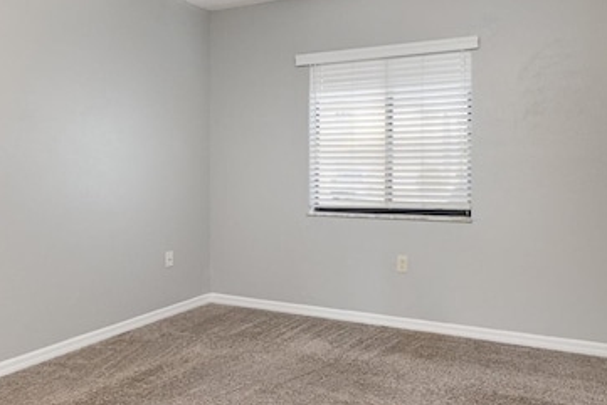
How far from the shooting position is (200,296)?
13.5 feet

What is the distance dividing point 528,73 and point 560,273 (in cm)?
122

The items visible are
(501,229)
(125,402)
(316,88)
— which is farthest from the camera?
(316,88)

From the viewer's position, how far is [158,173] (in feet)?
12.1

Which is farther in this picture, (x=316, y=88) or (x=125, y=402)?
(x=316, y=88)

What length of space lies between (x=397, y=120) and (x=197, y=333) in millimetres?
1942

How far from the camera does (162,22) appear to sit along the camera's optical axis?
12.0 ft

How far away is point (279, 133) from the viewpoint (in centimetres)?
384

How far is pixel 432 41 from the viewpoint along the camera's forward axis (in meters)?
3.20

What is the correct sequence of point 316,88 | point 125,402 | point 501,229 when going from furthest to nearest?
point 316,88 → point 501,229 → point 125,402

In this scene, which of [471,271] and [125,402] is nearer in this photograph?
[125,402]

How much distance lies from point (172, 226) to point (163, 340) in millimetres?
884

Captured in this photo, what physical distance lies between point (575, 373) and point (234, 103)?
297 centimetres

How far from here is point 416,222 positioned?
3354 millimetres

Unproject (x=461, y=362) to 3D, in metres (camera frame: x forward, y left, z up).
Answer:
(2.78, -0.88, -0.88)

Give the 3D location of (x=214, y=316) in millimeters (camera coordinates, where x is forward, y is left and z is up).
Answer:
(3776, 633, -822)

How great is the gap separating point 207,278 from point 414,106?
7.02ft

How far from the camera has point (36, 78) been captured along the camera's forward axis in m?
2.89

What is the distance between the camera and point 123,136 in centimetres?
341

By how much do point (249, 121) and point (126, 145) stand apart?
3.11 feet

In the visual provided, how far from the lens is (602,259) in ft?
9.11

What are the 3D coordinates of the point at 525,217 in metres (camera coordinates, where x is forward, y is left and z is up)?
(2.98, -1.36, -0.09)

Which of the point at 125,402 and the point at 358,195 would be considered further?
the point at 358,195
